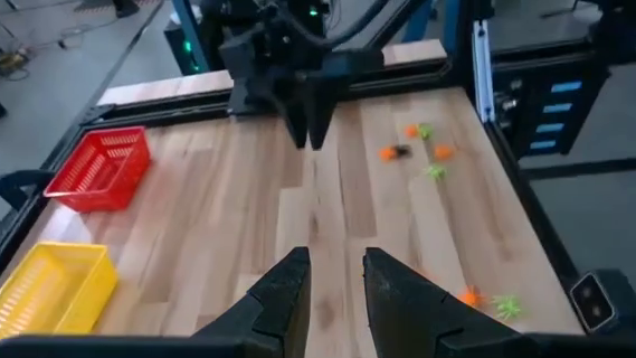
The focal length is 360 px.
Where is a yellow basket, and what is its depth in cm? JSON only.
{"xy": [50, 300], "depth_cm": 47.1}
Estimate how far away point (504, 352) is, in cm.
4.4
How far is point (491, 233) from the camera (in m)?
0.44
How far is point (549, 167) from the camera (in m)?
1.53
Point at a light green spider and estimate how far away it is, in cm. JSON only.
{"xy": [508, 304], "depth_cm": 37.7}
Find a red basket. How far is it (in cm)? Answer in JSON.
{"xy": [102, 159], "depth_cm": 64.9}
